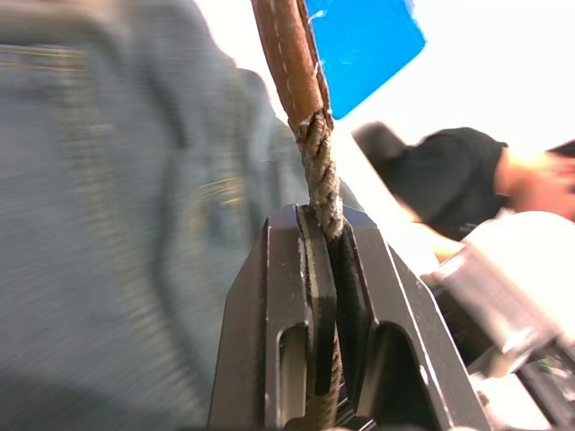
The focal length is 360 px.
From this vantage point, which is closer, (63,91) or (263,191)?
(63,91)

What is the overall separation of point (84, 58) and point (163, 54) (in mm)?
56

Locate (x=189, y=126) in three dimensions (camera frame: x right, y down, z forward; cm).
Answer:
(-7.3, -6.6, 26.2)

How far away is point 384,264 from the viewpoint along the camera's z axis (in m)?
0.066

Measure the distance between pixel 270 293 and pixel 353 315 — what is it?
15 mm

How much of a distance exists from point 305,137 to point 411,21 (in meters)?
0.646

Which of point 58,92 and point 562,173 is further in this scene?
point 562,173

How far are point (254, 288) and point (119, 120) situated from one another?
8.23 inches

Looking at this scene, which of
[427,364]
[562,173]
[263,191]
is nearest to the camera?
[427,364]

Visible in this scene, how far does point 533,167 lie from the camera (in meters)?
0.861

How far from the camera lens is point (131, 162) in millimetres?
225

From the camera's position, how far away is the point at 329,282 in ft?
0.209

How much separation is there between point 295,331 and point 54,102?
8.57 inches

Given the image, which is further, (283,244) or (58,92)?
(58,92)

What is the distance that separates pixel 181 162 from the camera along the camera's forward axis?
250 mm

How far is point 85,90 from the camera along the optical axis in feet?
0.715

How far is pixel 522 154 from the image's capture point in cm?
88.0

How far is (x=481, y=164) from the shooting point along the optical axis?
0.896m

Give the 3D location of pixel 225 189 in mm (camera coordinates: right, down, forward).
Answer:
(-47, -19, 268)

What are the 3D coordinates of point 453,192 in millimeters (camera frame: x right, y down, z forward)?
(422, -56, 895)

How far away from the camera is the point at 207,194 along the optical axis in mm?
255

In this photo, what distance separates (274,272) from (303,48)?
42 millimetres

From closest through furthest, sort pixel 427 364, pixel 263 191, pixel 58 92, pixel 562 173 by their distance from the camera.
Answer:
pixel 427 364 < pixel 58 92 < pixel 263 191 < pixel 562 173
